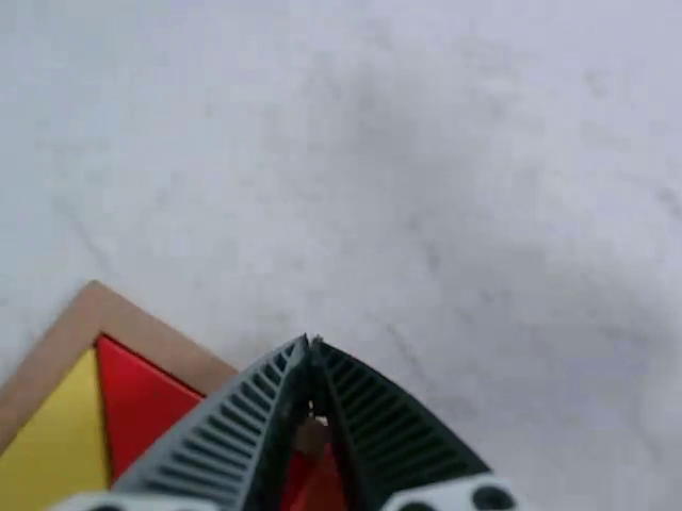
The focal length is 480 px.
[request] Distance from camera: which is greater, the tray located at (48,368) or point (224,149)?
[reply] point (224,149)
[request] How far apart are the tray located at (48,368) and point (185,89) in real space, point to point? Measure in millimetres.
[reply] 89 millimetres
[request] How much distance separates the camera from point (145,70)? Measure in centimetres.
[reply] 15.0 centimetres
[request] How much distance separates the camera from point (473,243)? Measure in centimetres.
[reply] 15.0 centimetres
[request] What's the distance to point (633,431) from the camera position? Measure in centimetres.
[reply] 14.3 centimetres
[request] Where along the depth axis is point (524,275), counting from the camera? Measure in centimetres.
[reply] 15.0 centimetres
